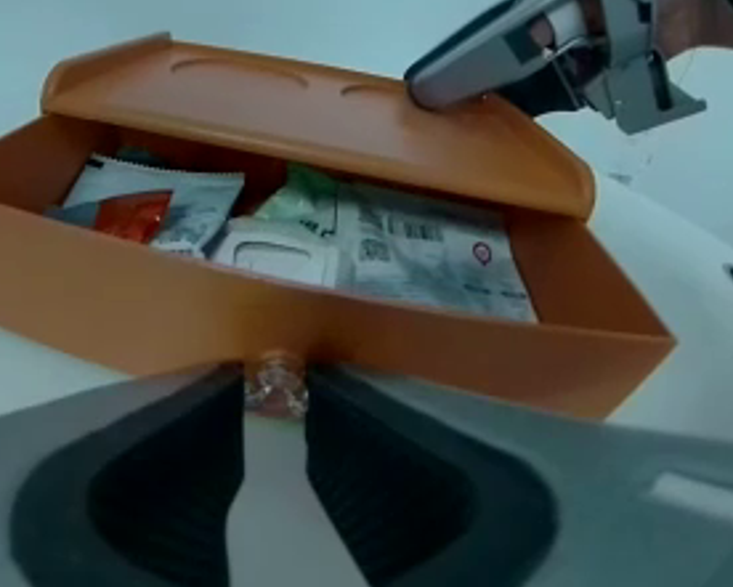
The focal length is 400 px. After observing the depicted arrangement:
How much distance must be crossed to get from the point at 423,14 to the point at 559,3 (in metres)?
0.439

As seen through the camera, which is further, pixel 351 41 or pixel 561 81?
pixel 351 41

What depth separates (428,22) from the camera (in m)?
0.534

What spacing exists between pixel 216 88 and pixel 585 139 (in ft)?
5.002

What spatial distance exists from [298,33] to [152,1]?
18.7 centimetres

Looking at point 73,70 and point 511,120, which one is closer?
point 73,70

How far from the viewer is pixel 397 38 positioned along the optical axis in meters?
0.517

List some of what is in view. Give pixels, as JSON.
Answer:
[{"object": "orange drawer", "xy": [200, 298]}]

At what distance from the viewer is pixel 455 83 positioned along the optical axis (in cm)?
20.7

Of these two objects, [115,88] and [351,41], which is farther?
[351,41]

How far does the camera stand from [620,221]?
16.15 inches

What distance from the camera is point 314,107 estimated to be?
0.167 meters

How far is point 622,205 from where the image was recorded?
1.440 feet

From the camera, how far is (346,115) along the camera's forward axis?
6.60 inches

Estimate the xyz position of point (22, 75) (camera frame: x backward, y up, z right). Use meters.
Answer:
(-0.243, 0.185, -0.313)

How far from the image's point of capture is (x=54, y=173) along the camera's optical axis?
13.3 centimetres

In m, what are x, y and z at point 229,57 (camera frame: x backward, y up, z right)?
(-0.198, 0.138, -0.078)

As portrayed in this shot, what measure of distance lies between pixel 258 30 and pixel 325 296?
0.407m
